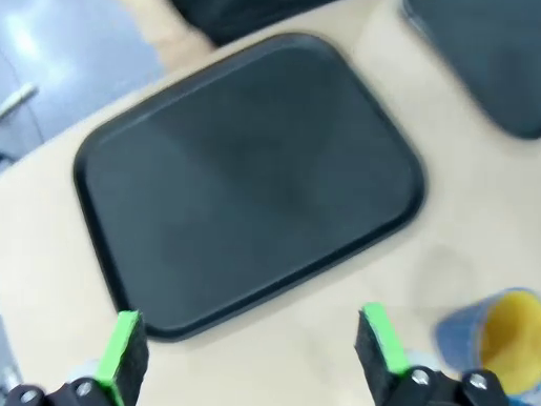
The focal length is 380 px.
Q1. Need to know the nearer one: the spot at pixel 435,34 or the mug at 503,346.
A1. mug at 503,346

Q2. What is the depth value of the spot at pixel 423,102? (Unit: cm) Leave out the unit.
A2. 39.8

Q3. Is the spot at pixel 219,44 more in the foreground than the spot at pixel 510,393?
A3. No

Q4. How far away from the viewer does the spot at pixel 48,264 sit? (Unit: cm) Leave out the unit.
A4. 38.2

Q5. Camera distance of the spot at pixel 127,307? (Unit: cm) Leave out the unit.
A5. 35.2

Q6. Give an estimate of the distance between the spot at pixel 435,34 and the mug at 503,346. (Unit: cm) Leave out the unit.
A6. 37.0

Q7. What's the 3D distance the spot at pixel 127,307 to the spot at pixel 510,393? (Unit: cm) Leave out the unit.
A7. 34.8

Q8. distance from the spot at pixel 423,102 to the spot at pixel 48,264? (Unit: cm) Leave out the unit.
A8. 46.6

